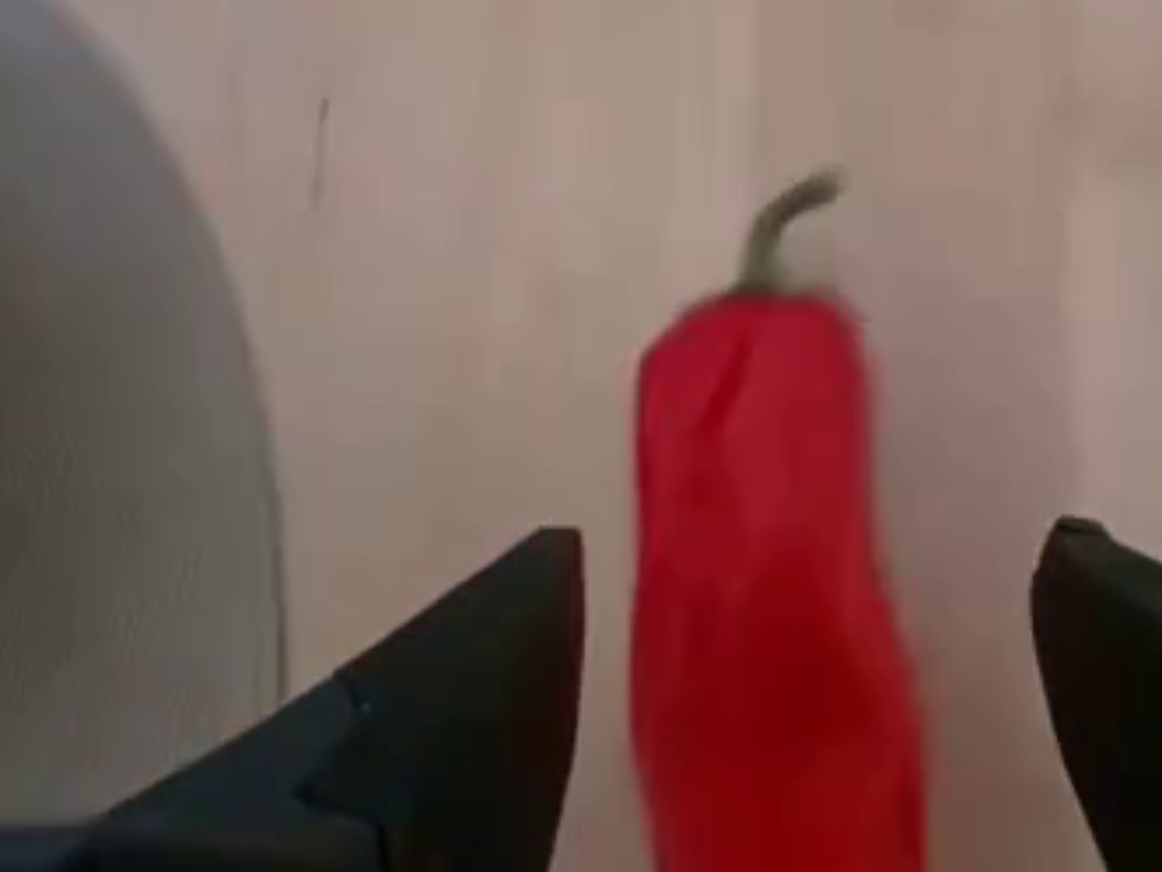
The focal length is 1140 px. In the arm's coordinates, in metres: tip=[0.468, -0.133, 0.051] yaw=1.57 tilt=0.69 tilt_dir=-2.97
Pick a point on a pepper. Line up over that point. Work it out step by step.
Pepper: pixel (778, 709)
Going straight down, the gripper lands at: (839, 605)
Offset right in the image ≈ -0.007 m
Offset up in the image ≈ -0.012 m
Image right, in the arm's axes = (cos(yaw), sin(yaw)) = (cos(1.57), sin(1.57)) = (0.001, 1.000)
Image up, in the arm's axes = (-sin(yaw), cos(yaw)) = (-1.000, 0.001)
Move = offset right × image right + offset up × image up = -0.007 × (0.001, 1.000) + (-0.012) × (-1.000, 0.001) = (0.012, -0.007) m
New position = tip + move = (0.468, -0.133) + (0.012, -0.007) = (0.480, -0.140) m
Length of the move = √(0.012² + (-0.007)²) = 0.014 m
Lined up to begin with (within 0.02 m)? 0.014 < 0.02, so yes
